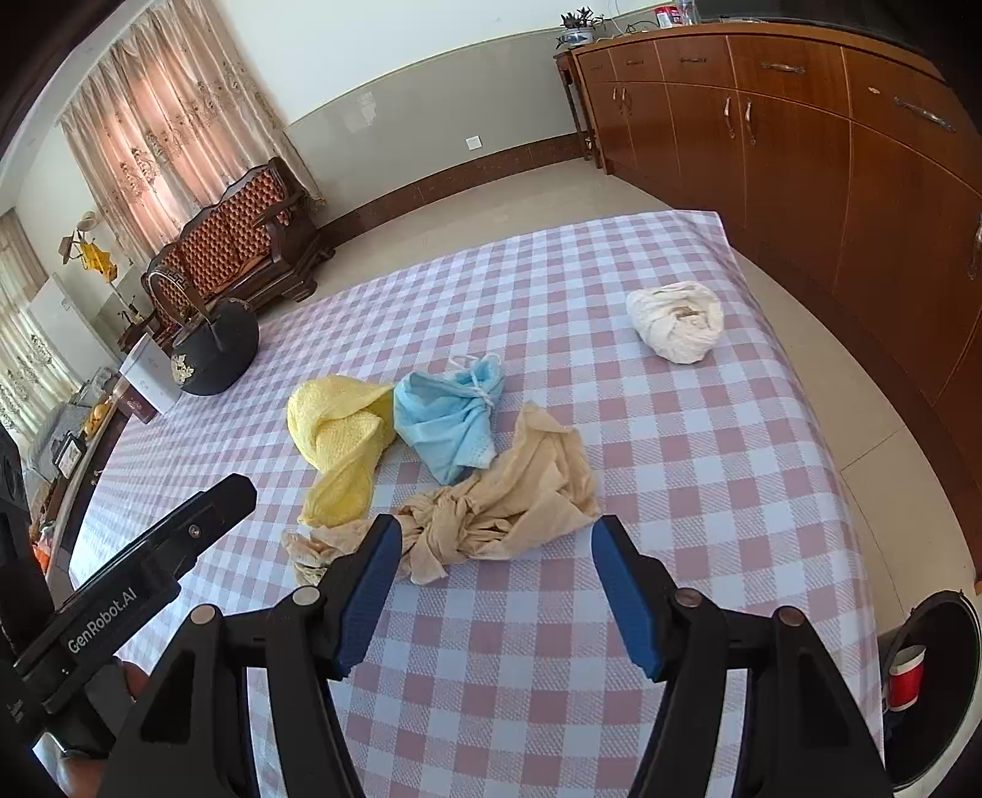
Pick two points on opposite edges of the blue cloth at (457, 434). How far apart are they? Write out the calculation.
True size ≈ 5.0 cm
Opposite edges: (443, 376), (467, 471)
Size in the image = sqrt((467 - 443)^2 + (471 - 376)^2) = 98 px
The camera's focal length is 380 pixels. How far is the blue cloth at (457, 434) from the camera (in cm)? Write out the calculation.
Depth = focal length * true size / size in the image = 380 * 5.0 / 98 = 19.4 cm
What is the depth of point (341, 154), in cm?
181.8
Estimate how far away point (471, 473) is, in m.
0.18
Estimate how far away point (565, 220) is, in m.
1.43
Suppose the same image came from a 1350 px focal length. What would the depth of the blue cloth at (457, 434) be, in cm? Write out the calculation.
Depth = focal length * true size / size in the image = 1350 * 5.0 / 98 = 68.9 cm
